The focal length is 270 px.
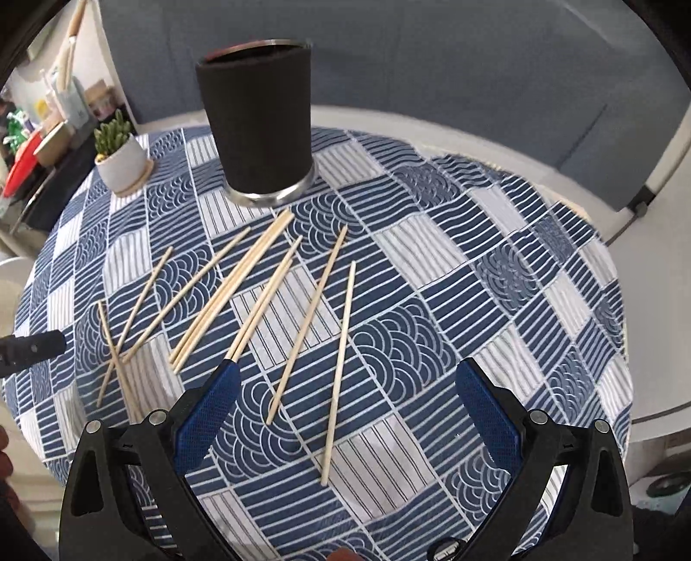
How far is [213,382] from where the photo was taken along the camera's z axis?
0.285 ft

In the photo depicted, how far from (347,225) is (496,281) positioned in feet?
0.548

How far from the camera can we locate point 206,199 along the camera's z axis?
0.276 metres

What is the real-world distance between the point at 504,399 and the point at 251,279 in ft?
0.716

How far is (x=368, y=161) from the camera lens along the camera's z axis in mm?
316

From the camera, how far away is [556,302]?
0.792 ft

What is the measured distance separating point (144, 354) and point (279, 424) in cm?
14.4

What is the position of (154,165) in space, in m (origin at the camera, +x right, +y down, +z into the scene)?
(-0.301, -0.193, 0.306)

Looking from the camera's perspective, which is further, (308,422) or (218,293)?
(218,293)

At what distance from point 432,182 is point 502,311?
18.0cm

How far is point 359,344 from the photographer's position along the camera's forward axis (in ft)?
0.700

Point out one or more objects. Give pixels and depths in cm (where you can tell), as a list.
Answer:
- pot (120, 159)
- chopsticks (309, 318): 21.7 cm
- grey-blue wall (432, 64)

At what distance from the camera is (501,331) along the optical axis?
0.734ft

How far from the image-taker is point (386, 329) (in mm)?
220

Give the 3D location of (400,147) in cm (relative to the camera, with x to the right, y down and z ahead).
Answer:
(7.9, -19.8, 33.5)

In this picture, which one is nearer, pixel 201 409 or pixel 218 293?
pixel 201 409

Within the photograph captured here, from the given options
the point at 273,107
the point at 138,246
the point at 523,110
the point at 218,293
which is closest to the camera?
the point at 273,107

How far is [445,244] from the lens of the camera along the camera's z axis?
0.863 ft
